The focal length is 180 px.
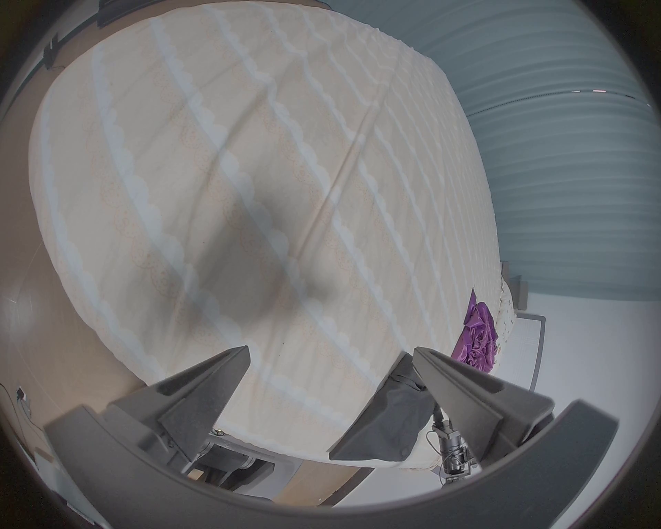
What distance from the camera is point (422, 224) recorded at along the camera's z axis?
0.28 m

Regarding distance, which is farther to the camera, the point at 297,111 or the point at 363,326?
the point at 363,326

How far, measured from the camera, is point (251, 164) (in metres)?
0.13

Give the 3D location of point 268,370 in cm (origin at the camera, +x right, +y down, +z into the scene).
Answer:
(-5.6, 9.8, 14.7)

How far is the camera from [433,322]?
332mm

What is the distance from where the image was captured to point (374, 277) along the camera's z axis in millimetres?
219

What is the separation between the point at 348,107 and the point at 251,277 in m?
0.23

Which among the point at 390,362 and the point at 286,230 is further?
the point at 390,362

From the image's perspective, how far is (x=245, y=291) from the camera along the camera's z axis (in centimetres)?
13.6

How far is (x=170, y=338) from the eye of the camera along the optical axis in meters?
0.10

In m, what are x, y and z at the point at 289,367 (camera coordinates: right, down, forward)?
(-0.039, 0.101, 0.159)

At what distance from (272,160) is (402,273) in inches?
8.74

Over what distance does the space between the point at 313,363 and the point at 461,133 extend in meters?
0.92

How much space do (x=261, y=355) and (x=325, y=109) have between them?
0.27 m

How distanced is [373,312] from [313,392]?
12.1cm

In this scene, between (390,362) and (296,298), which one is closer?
(296,298)

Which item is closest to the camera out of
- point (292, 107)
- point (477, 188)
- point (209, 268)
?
point (209, 268)

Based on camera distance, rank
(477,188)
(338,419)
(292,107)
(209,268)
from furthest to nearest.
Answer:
(477,188) → (338,419) → (292,107) → (209,268)

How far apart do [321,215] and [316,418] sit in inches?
9.38

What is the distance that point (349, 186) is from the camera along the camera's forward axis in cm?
19.0

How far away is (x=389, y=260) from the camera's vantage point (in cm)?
23.4

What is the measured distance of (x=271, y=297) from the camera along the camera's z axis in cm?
14.9

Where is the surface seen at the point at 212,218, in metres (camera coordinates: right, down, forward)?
(-0.088, -0.035, 0.118)
